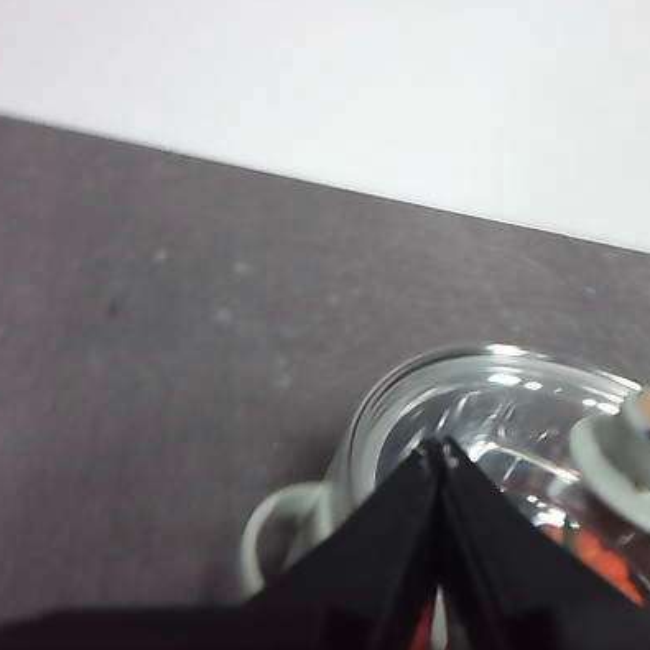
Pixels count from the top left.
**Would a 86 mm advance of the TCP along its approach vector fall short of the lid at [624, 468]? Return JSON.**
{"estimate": true}

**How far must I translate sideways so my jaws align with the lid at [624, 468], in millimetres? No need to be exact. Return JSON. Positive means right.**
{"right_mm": 72}

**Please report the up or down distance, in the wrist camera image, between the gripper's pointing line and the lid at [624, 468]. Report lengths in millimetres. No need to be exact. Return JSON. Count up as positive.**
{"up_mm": -86}

